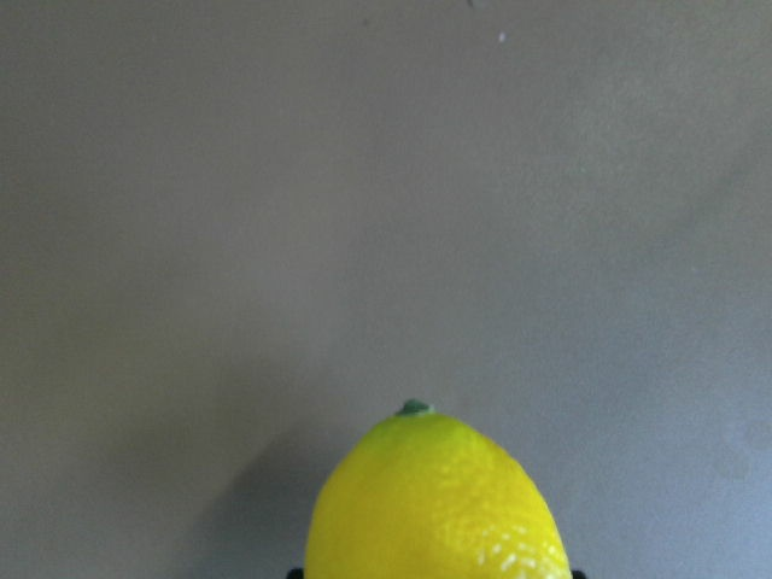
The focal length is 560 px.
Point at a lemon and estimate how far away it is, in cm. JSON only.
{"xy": [427, 501], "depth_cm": 12.5}
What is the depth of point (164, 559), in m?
0.169
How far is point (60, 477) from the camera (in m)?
0.167
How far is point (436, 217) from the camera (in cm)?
17.5
